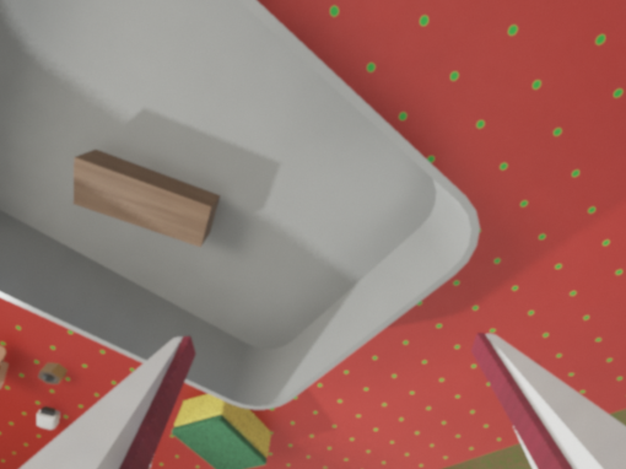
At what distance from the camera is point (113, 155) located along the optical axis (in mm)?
198

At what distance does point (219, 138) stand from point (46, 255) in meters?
0.155

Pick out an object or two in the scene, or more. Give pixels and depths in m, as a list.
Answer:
- nut [52,373]: 0.299 m
- bin [239,135]: 0.190 m
- block [144,197]: 0.190 m
- sponge [222,434]: 0.299 m
- plug [48,418]: 0.339 m

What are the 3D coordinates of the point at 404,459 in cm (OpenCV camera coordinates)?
(11.5, 28.2, 37.9)

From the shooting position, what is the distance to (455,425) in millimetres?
340

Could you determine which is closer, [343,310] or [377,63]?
[377,63]

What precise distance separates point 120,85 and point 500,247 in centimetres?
27.5

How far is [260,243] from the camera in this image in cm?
22.8

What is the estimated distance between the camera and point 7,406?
0.347m

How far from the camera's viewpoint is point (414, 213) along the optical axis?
0.212 m

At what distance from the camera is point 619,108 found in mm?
179

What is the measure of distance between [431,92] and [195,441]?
1.217 feet

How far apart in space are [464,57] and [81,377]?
43.5 centimetres

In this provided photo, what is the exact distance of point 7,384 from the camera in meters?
0.327

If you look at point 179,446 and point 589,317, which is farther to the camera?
point 179,446

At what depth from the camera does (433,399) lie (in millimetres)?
318

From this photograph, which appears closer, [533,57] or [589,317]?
[533,57]

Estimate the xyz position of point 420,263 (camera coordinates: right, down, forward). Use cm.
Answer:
(6.9, 1.8, 19.3)
